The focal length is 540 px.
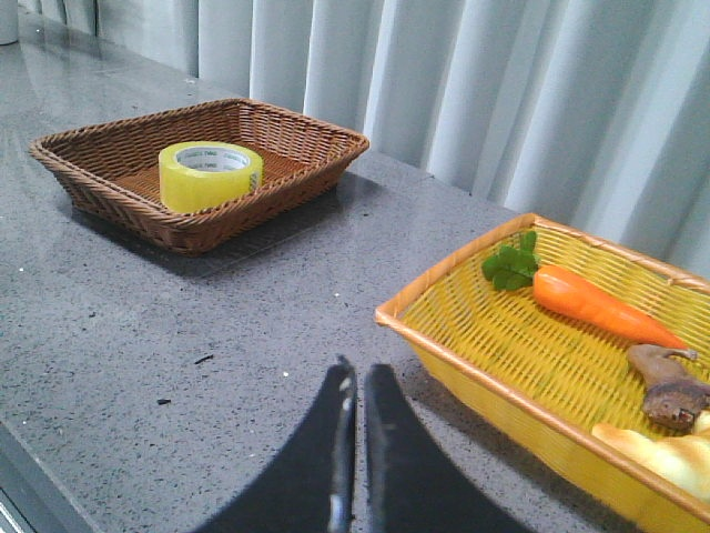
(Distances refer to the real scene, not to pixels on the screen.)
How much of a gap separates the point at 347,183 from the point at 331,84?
26.2 centimetres

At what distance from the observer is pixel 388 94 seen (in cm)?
84.8

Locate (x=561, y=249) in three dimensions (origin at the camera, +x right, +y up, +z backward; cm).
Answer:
(20.9, 0.6, -56.3)

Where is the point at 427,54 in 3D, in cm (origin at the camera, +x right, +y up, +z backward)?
(10.2, 29.9, -81.6)

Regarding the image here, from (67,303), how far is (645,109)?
2.152ft

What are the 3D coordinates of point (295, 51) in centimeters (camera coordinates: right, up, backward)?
(-11.3, 35.9, -96.3)

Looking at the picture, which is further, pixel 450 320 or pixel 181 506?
pixel 450 320

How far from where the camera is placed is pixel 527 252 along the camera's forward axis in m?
0.53

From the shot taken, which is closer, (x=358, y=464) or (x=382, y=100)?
(x=358, y=464)

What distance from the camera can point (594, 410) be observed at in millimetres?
420

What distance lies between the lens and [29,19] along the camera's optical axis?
1.36 meters

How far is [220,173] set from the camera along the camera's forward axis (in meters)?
0.56

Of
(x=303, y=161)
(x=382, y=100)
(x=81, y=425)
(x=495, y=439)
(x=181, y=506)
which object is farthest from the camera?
(x=382, y=100)

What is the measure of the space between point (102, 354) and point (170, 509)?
0.483 ft

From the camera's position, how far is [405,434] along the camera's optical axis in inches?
3.26

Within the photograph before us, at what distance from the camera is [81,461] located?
0.33 m

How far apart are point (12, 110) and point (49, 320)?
53.2 cm

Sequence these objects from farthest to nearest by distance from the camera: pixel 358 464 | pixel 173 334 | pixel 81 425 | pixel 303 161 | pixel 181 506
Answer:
pixel 303 161 → pixel 173 334 → pixel 81 425 → pixel 181 506 → pixel 358 464

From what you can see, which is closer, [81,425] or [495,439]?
[81,425]

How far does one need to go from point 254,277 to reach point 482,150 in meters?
0.44

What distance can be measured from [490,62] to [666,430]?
0.52 metres

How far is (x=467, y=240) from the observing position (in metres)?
0.65

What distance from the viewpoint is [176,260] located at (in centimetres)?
53.1
